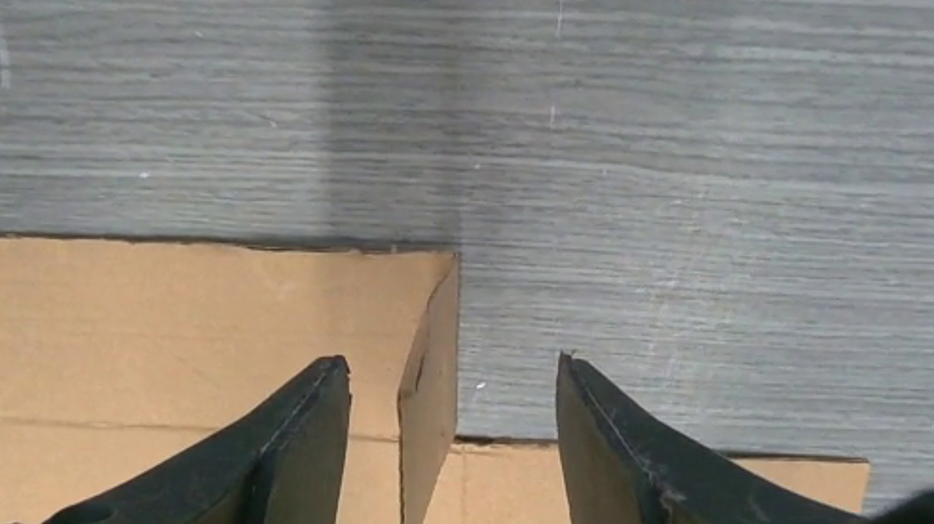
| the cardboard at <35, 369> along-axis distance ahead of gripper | 4.0cm |
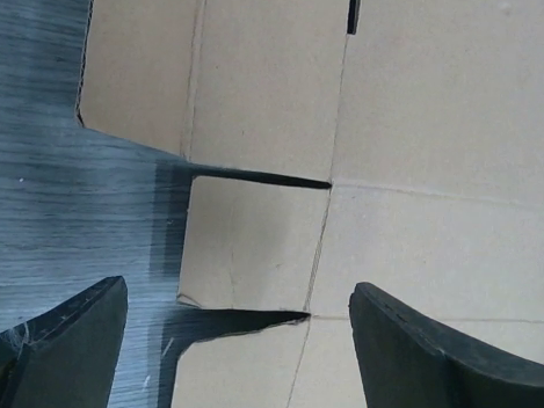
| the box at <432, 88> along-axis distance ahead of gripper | 9.5cm |
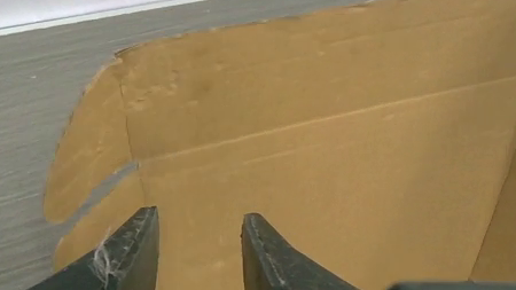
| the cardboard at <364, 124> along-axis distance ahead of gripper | 10.0cm |
